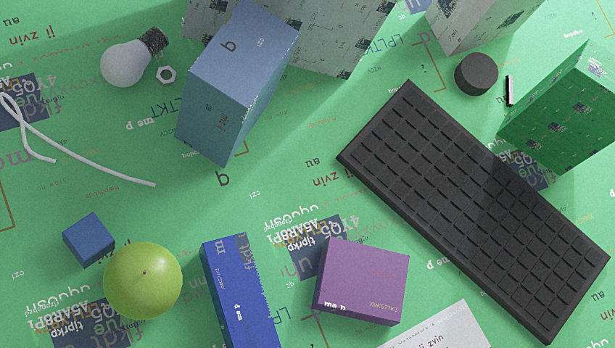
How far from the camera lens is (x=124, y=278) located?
0.787 meters

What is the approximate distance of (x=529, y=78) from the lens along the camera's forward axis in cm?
102.9

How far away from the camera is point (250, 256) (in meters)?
0.845

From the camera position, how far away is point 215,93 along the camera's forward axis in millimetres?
766

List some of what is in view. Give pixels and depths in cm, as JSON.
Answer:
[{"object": "bulb", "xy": [131, 57], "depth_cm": 88.0}, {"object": "box", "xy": [360, 282], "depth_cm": 87.3}]

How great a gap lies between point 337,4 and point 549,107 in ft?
0.823

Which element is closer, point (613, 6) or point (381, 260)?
point (381, 260)

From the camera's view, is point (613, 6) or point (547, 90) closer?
point (547, 90)

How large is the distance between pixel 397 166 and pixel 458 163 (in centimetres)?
7.1

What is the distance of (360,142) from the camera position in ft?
3.080

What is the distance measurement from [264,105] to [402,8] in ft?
0.765

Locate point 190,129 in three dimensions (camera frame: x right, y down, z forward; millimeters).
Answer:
(-117, -45, 867)

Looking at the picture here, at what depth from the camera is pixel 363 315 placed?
0.865m

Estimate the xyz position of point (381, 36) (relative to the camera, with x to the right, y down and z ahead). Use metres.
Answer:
(0.086, -0.159, 1.003)

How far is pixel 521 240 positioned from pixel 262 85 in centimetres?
35.5

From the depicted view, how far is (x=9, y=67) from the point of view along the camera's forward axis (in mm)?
894

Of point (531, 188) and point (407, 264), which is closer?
point (407, 264)

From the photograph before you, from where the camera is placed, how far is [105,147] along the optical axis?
2.917ft
